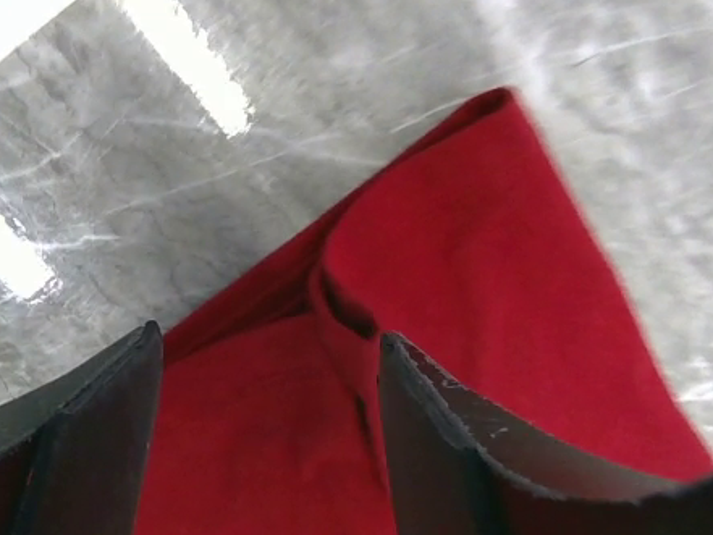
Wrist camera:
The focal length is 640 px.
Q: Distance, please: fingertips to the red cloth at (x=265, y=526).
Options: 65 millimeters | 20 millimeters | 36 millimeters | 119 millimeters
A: 119 millimeters
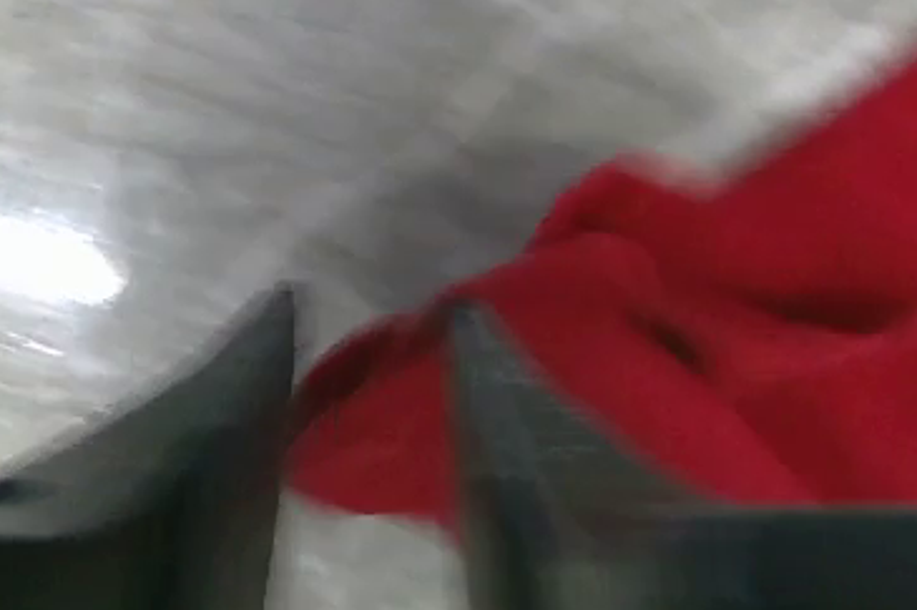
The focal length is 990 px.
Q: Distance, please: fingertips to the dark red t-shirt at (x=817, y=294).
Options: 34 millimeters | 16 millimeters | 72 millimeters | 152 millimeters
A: 152 millimeters
